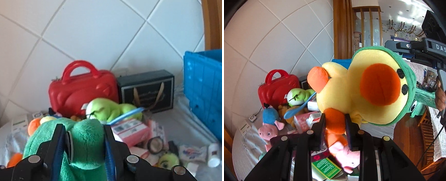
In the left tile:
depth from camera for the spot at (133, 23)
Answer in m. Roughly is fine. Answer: 0.82 m
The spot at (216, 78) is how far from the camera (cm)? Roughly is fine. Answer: 44 cm
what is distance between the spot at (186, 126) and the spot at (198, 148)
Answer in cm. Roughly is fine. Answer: 14 cm
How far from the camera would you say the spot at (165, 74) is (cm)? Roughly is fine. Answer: 73 cm
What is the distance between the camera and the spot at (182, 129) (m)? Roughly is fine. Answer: 0.62 m
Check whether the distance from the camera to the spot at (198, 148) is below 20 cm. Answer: no
